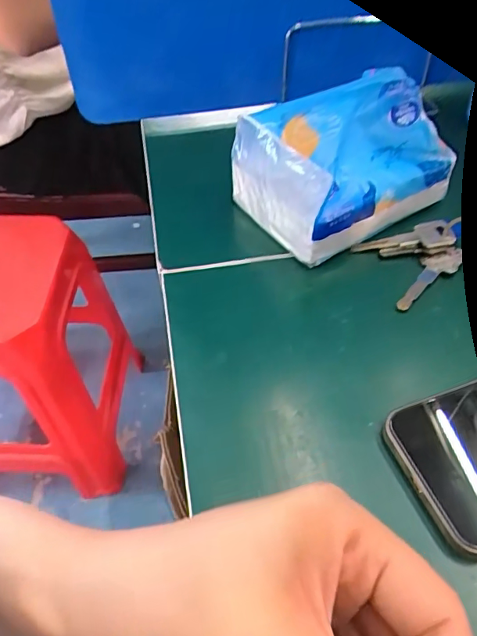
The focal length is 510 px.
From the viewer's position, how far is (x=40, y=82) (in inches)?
28.62

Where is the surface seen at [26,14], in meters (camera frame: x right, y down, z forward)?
(-0.224, -0.322, 0.539)

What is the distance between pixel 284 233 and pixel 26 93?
571 millimetres

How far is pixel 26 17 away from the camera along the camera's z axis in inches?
21.47

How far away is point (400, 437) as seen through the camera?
0.263 meters

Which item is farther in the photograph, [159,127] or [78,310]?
[78,310]

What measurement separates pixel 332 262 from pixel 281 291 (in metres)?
0.045

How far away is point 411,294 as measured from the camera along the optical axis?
0.332 metres

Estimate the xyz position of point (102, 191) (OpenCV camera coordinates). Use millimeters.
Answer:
(-236, -219, 882)

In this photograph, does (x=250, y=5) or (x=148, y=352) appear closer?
(x=250, y=5)

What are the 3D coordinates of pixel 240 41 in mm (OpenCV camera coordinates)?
(2, -297, 546)

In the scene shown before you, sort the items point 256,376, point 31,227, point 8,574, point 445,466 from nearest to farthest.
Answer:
1. point 8,574
2. point 445,466
3. point 256,376
4. point 31,227

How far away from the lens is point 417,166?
359 mm

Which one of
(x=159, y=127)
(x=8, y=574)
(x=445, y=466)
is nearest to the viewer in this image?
(x=8, y=574)

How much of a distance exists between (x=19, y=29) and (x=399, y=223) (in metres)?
0.498

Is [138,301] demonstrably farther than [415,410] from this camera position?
Yes

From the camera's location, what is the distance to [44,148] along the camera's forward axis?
0.776m

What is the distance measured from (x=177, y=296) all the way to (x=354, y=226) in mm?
130

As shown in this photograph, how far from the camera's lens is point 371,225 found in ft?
1.165

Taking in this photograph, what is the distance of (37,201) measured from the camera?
2.938ft

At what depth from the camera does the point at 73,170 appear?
827mm

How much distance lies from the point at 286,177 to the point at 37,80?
56.3 centimetres

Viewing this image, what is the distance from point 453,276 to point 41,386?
60.7cm
